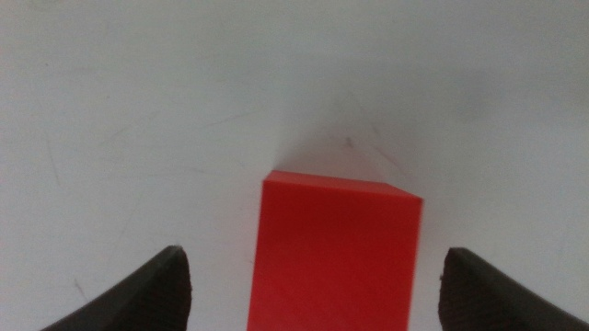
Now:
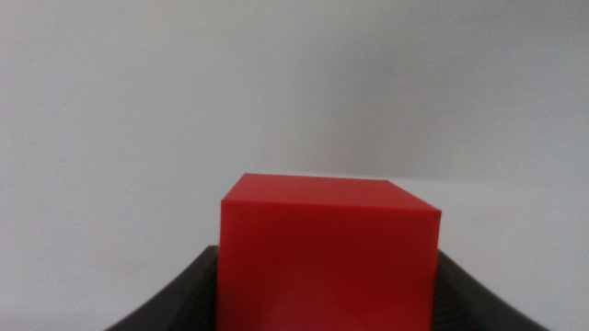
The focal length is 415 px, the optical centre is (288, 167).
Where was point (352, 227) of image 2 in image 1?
moved
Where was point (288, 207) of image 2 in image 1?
moved
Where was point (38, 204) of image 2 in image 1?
out of view
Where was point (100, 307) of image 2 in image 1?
out of view
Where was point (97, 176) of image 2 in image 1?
out of view
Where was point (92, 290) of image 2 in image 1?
out of view
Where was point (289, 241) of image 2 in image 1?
moved
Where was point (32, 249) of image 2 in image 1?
out of view
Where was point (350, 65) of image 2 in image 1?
out of view
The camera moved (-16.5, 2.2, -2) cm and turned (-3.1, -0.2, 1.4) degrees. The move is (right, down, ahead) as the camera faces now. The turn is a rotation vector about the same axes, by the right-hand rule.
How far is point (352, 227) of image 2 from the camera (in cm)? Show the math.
In image 1: it moved, so can't triangulate
Estimated depth ≈ 9.6 cm
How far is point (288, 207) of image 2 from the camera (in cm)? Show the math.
In image 1: it moved, so can't triangulate
Estimated depth ≈ 9.6 cm
